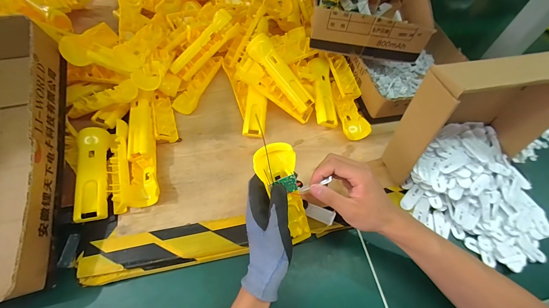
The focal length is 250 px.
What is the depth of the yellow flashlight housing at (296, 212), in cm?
33.7
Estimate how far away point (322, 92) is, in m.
0.505
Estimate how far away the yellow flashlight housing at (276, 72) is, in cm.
48.5
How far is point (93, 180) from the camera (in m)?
0.397
